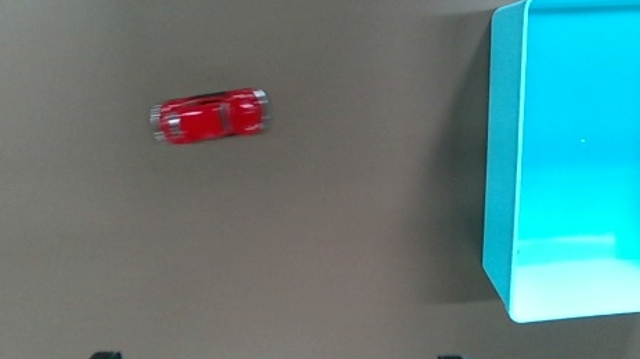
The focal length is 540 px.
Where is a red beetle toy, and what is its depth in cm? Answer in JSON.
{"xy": [208, 116], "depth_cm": 53.3}
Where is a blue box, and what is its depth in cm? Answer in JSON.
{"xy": [625, 89], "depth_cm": 58.8}
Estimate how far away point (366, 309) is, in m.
0.638
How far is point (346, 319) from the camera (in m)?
0.640
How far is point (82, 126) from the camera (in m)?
0.555
